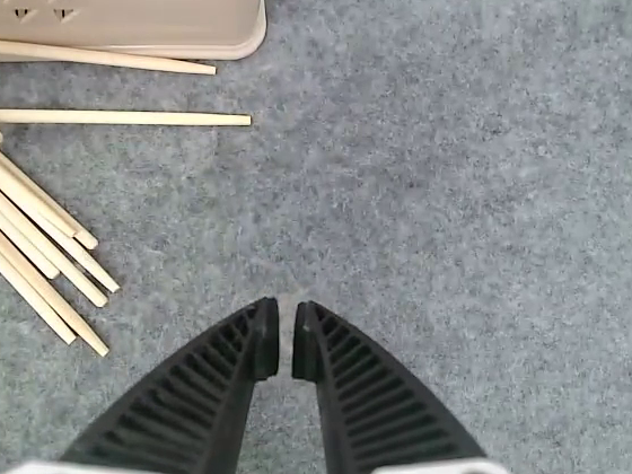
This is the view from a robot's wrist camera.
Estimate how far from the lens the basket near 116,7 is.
approx. 20.5 centimetres

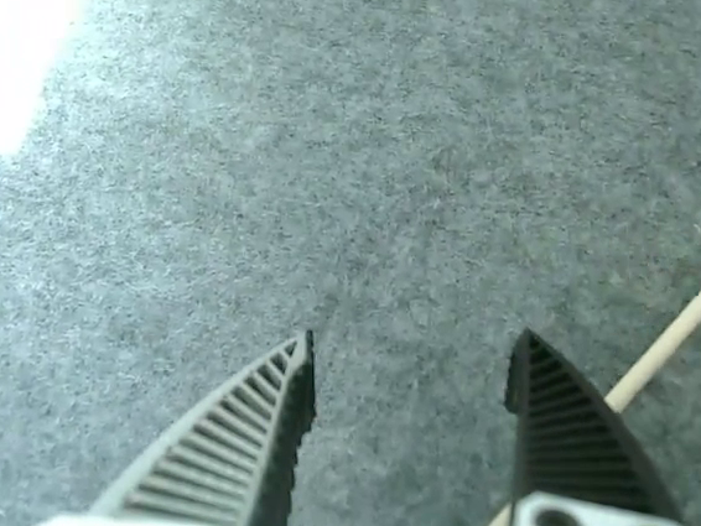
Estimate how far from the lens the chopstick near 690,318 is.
approx. 20.8 centimetres

